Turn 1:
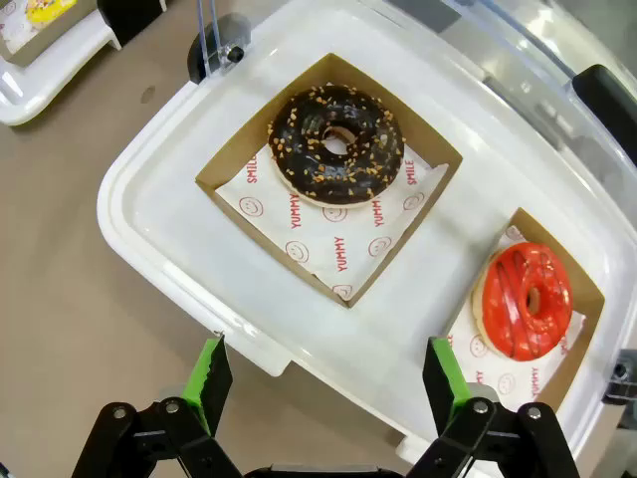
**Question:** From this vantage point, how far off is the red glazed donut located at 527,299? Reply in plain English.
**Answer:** 244mm or so.

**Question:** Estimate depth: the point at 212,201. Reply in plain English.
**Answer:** It's roughly 238mm from the lens.

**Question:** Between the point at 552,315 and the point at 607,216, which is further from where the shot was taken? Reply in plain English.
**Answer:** The point at 607,216 is more distant.

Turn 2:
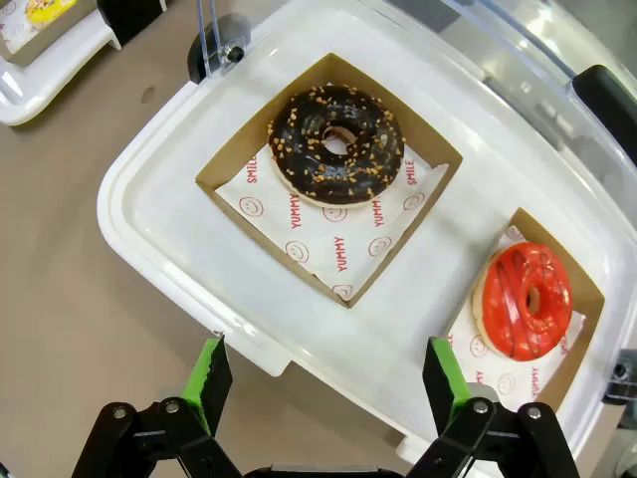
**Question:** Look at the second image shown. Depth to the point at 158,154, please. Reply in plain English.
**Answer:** That's 233mm.

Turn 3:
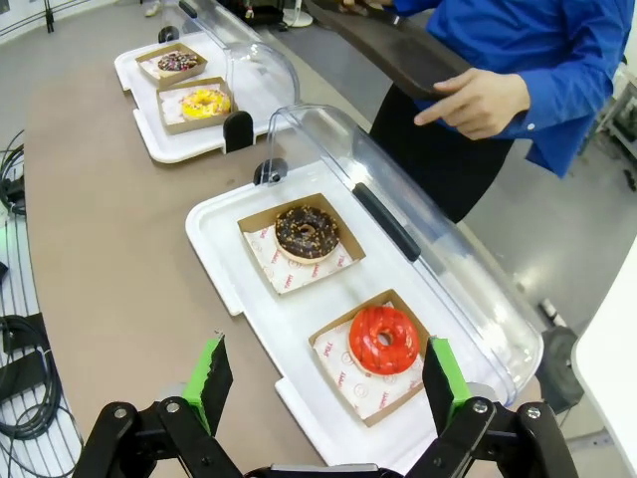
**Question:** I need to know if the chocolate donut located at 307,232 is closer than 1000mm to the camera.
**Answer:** yes

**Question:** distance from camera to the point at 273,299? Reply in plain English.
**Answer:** 474mm, roughly.

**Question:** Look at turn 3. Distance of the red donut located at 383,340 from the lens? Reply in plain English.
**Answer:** The depth is 456mm.

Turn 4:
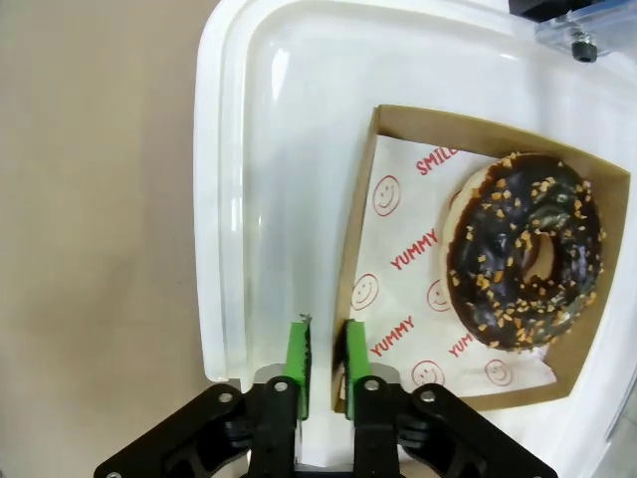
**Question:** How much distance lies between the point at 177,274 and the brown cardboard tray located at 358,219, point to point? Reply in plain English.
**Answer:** That's roughly 90mm.

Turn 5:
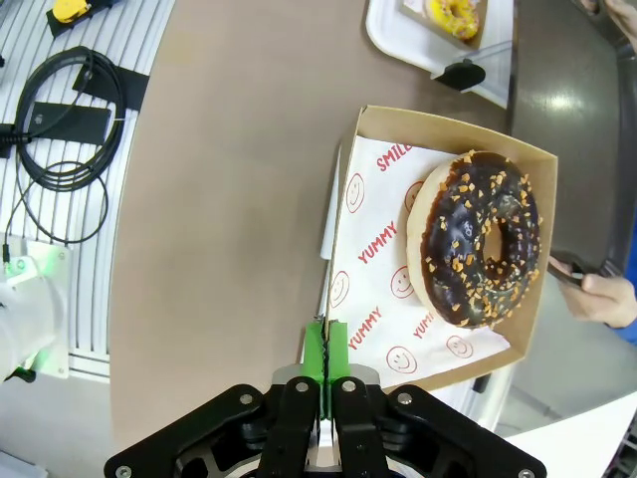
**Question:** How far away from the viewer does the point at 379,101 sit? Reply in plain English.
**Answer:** 462mm, roughly.

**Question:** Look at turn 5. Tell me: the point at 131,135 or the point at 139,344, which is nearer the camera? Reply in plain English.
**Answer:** The point at 139,344, I think.

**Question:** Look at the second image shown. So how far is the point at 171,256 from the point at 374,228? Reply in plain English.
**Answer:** roughly 144mm

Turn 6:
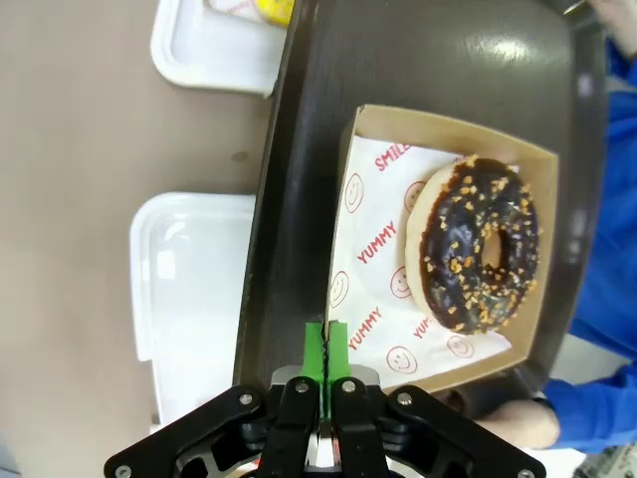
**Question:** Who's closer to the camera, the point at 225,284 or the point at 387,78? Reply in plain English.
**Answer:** I'd say the point at 387,78.

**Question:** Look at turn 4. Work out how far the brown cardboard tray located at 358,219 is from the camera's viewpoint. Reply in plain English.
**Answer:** Somewhere near 155mm.

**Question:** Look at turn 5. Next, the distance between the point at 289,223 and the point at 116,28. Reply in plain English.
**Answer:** 457mm

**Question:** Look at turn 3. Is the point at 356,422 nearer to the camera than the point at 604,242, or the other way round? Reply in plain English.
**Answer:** The point at 356,422 is in front.

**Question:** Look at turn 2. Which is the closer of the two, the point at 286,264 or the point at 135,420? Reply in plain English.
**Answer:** The point at 135,420 sits closer.

